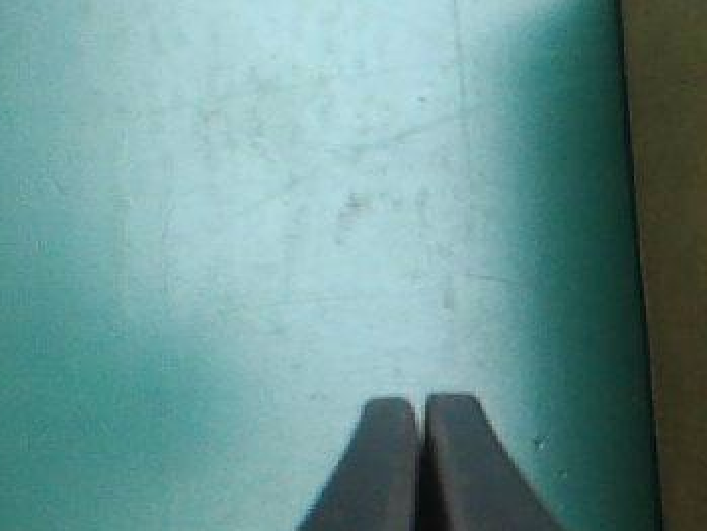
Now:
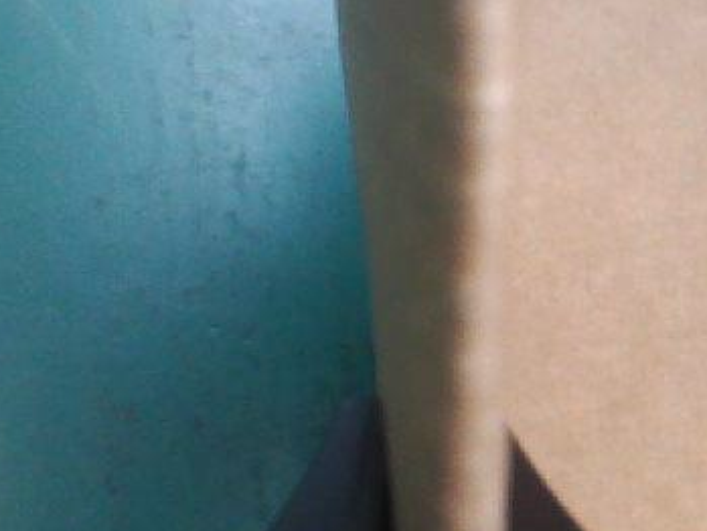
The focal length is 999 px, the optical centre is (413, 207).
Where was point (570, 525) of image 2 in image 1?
on the gripper
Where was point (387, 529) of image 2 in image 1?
on the gripper
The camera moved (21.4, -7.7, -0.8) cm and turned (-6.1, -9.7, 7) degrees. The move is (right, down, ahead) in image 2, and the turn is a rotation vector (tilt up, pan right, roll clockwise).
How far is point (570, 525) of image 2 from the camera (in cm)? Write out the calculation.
In image 1: it moves with the camera, so can't triangulate
Depth by eye ~ 8.7 cm
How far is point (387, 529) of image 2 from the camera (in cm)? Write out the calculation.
In image 1: it moves with the camera, so can't triangulate
Depth by eye ~ 9.0 cm
